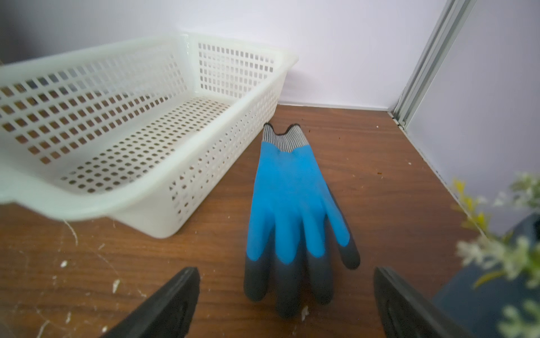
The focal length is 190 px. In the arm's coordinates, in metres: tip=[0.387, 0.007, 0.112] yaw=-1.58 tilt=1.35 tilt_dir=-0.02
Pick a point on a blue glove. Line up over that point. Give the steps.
Blue glove: pixel (289, 190)
Where the gripper would land: (266, 330)
Gap right in the picture ≈ 0.021 m
Gap up in the picture ≈ 0.111 m
Picture right, in the arm's axes = (cos(yaw), sin(yaw)) = (cos(-1.58), sin(-1.58)) = (-0.009, -1.000)
Picture up, in the arm's axes = (-sin(yaw), cos(yaw)) = (1.000, -0.009)
Move = gap right × picture right + gap up × picture up = 0.021 × (-0.009, -1.000) + 0.111 × (1.000, -0.009) = (0.111, -0.022) m
Goal = tip + move = (0.387, 0.007) + (0.111, -0.022) = (0.498, -0.015) m
Length of the move = √(0.111² + (-0.022)²) = 0.113 m
Lined up before moving (within 0.02 m)? 0.113 ≥ 0.02, so no
